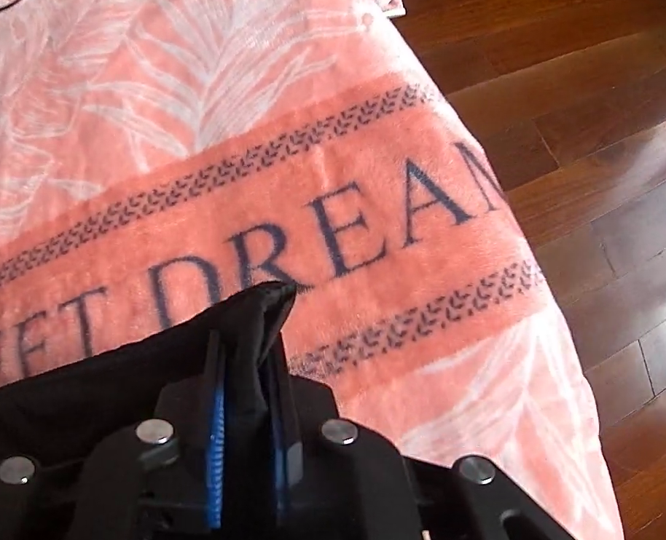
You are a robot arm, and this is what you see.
Input: Give the depth of the surface at (101, 481) relative to the camera.
Output: 61 mm
Input: Which has the larger distance to the camera, the surface at (38, 331) or the pants at (9, 436)?
Output: The surface at (38, 331)
Input: Figure out whether the surface at (551, 476) or the surface at (126, 280) is nearer the camera.
Output: The surface at (551, 476)
Input: Ranking the surface at (344, 216) and the surface at (124, 99) by distance from the camera, which comes out farther?
Output: The surface at (124, 99)
